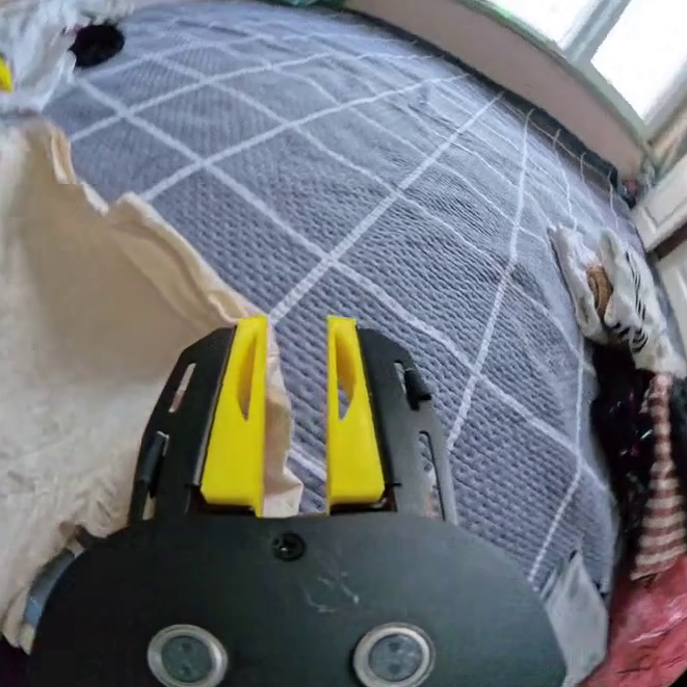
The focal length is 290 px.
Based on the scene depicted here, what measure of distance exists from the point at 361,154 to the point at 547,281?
1.137 ft

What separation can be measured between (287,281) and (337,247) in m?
0.070

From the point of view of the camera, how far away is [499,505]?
23.5 cm

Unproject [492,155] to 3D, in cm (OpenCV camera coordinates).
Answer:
(36.6, -43.3, 55.9)

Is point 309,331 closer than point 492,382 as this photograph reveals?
Yes

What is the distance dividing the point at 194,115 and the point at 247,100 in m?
0.099

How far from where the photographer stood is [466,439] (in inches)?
9.90

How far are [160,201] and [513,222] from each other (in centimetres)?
52.9

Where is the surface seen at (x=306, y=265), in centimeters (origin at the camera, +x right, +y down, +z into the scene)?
(-3.5, -7.3, 26.6)

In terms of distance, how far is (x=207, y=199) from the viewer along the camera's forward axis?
10.02 inches

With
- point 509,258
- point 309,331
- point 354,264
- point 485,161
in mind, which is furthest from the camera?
point 485,161

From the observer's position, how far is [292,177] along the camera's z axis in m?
0.307

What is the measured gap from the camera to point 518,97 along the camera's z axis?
3.315 feet

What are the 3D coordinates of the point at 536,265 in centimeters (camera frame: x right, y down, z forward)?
(30.9, -11.6, 40.0)

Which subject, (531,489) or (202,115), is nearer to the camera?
(531,489)

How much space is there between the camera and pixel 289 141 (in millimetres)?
333

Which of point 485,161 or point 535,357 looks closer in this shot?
point 535,357

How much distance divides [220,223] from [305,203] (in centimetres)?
9.9

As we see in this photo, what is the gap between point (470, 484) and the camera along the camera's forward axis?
0.773 feet

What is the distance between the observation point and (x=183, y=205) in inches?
9.53

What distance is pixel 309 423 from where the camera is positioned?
0.211 m

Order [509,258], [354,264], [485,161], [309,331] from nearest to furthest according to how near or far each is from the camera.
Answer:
[309,331]
[354,264]
[509,258]
[485,161]

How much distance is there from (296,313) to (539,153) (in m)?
1.136
